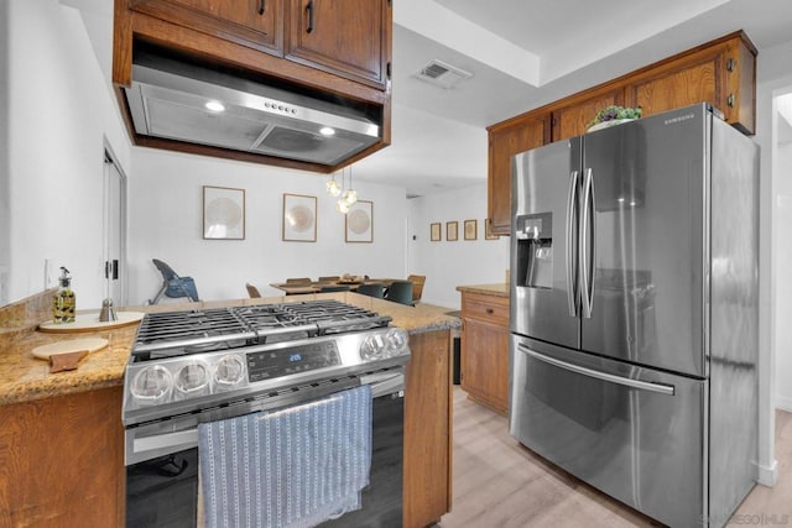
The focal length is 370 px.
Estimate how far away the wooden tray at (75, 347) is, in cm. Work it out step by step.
Edges: (31, 354), (109, 342)
True size: about 21.0 cm
Apparent size = sqrt((109 - 31)^2 + (354 - 342)^2) = 79 px
Distance from the camera = focal length * true size / apparent size = 370 * 21.0 / 79 = 98.4 cm
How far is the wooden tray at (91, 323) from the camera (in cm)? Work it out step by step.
Edges: (38, 325), (142, 318)
True size: about 35.6 cm
Apparent size = sqrt((142 - 38)^2 + (325 - 318)^2) = 104 px
Distance from the camera = focal length * true size / apparent size = 370 * 35.6 / 104 = 126.7 cm
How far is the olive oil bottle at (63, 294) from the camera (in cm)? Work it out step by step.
Edges: (64, 266), (64, 323)
True size: about 19.2 cm
Apparent size = 323 - 266 = 57 px
Distance from the camera = focal length * true size / apparent size = 370 * 19.2 / 57 = 124.6 cm
